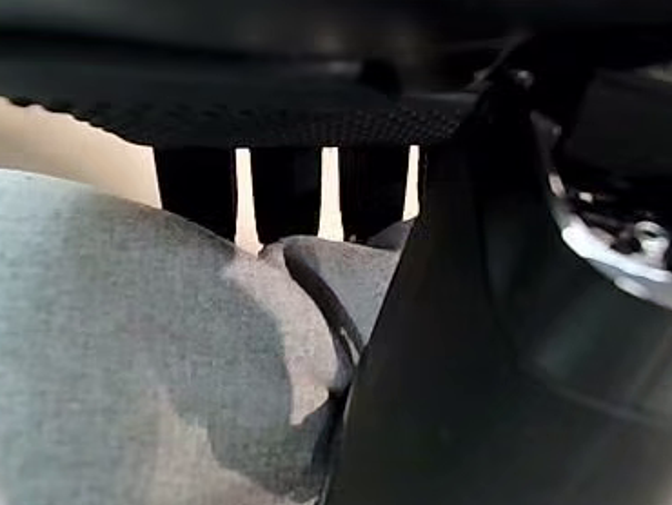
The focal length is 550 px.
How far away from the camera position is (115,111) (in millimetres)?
71

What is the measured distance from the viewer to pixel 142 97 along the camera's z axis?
0.066 meters

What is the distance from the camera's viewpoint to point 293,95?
65 mm

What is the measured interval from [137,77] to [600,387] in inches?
2.47

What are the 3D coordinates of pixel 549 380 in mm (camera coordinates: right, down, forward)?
(25, 15, 65)

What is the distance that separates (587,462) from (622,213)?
0.101ft

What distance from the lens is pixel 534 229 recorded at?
0.198 ft

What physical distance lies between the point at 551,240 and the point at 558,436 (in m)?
0.026

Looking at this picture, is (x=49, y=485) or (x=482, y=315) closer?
(x=482, y=315)

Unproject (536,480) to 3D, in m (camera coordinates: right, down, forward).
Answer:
(0.026, 0.029, 0.074)

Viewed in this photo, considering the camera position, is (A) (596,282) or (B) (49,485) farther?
(B) (49,485)

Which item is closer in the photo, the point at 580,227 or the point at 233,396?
the point at 580,227

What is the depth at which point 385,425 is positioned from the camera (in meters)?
0.090

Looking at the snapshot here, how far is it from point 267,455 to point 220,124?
0.182 ft

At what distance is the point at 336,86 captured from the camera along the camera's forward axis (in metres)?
0.062

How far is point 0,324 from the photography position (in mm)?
101

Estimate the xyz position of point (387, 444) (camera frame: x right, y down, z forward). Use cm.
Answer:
(0.8, 3.0, 9.0)

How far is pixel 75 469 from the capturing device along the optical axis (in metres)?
0.097

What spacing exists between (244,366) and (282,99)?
49 millimetres

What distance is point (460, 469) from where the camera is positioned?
0.261ft
